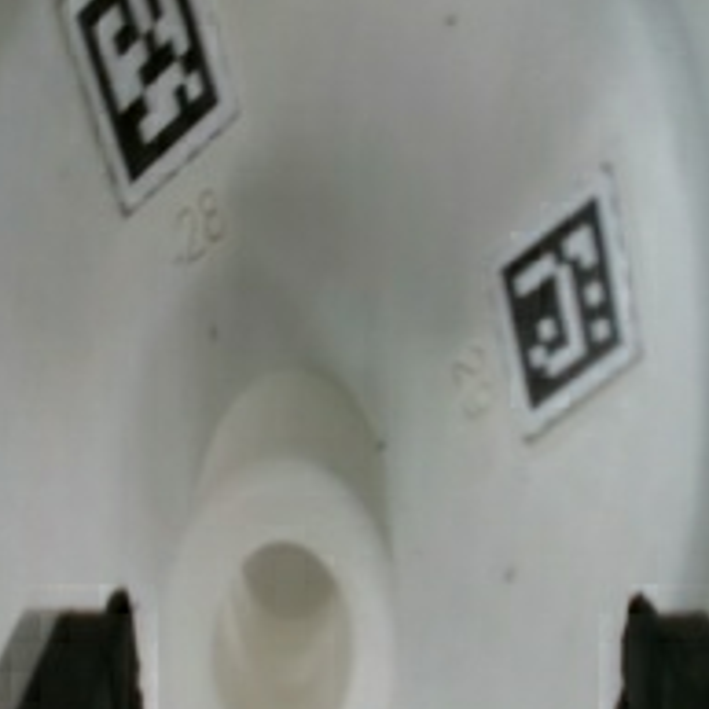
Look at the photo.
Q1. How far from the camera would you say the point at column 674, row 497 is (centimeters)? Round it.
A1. 13 centimeters

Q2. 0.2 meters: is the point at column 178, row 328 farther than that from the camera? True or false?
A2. False

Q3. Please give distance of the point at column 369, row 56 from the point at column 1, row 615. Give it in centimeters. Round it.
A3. 11 centimeters

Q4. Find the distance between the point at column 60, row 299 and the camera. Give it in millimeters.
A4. 118 millimeters

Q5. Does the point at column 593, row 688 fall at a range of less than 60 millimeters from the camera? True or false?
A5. False

